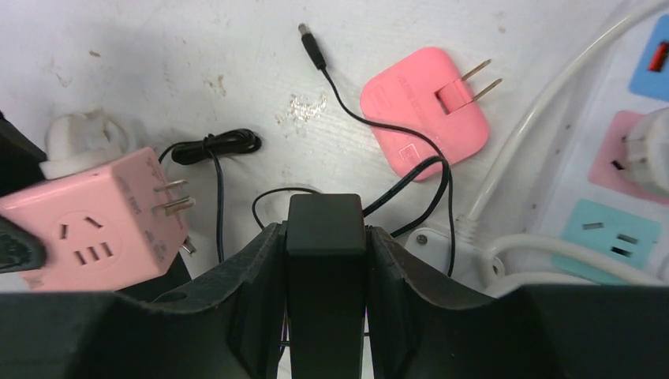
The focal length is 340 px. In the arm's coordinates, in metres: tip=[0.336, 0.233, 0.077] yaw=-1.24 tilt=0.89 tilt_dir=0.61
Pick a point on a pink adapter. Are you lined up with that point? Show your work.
Pink adapter: at (103, 217)
Going straight down, the gripper lands at: (325, 230)
Gap right in the picture ≈ -0.099 m
Gap up in the picture ≈ 0.004 m
Picture right, in the arm's axes = (cos(yaw), sin(yaw)) = (cos(-1.24), sin(-1.24)) = (0.325, -0.946)
Picture up, in the arm's axes = (-sin(yaw), cos(yaw)) = (0.946, 0.325)
Move = gap right × picture right + gap up × picture up = -0.099 × (0.325, -0.946) + 0.004 × (0.946, 0.325) = (-0.028, 0.095) m
New position = tip + move = (0.336, 0.233) + (-0.028, 0.095) = (0.308, 0.328) m
Length of the move = √((-0.028)² + 0.095²) = 0.099 m
Lined up (within 0.02 m)? 0.099 ≥ 0.02, so no
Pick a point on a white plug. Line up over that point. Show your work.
White plug: at (647, 140)
Going straight down, the gripper lands at: (325, 230)
Gap right in the picture ≈ 0.129 m
Gap up in the picture ≈ 0.039 m
Picture right, in the arm's axes = (cos(yaw), sin(yaw)) = (cos(-1.24), sin(-1.24)) = (0.325, -0.946)
Picture up, in the arm's axes = (-sin(yaw), cos(yaw)) = (0.946, 0.325)
Move = gap right × picture right + gap up × picture up = 0.129 × (0.325, -0.946) + 0.039 × (0.946, 0.325) = (0.079, -0.109) m
New position = tip + move = (0.336, 0.233) + (0.079, -0.109) = (0.415, 0.124) m
Length of the move = √(0.079² + (-0.109)²) = 0.135 m
Lined up before the move (within 0.02 m)? 0.135 ≥ 0.02, so no
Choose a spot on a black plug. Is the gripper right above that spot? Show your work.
Black plug: at (310, 43)
Going straight down, the gripper lands at: (325, 230)
Gap right in the picture ≈ -0.032 m
Gap up in the picture ≈ 0.109 m
Picture right, in the arm's axes = (cos(yaw), sin(yaw)) = (cos(-1.24), sin(-1.24)) = (0.325, -0.946)
Picture up, in the arm's axes = (-sin(yaw), cos(yaw)) = (0.946, 0.325)
Move = gap right × picture right + gap up × picture up = -0.032 × (0.325, -0.946) + 0.109 × (0.946, 0.325) = (0.093, 0.066) m
New position = tip + move = (0.336, 0.233) + (0.093, 0.066) = (0.429, 0.299) m
Length of the move = √(0.093² + 0.066²) = 0.114 m
Lined up (within 0.02 m)? 0.114 ≥ 0.02, so no
